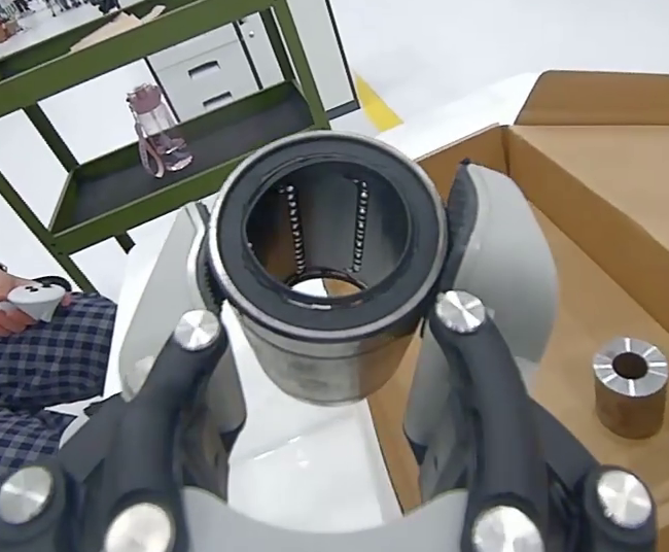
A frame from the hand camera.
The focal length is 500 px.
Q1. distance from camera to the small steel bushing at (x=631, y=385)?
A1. 27.2 centimeters.

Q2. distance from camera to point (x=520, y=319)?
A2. 10.1 centimeters.

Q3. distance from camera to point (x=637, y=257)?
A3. 33.4 centimeters.

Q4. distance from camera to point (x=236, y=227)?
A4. 11.1 centimeters.

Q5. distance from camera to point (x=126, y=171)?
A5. 123.2 centimeters.

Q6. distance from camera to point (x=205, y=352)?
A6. 8.8 centimeters.

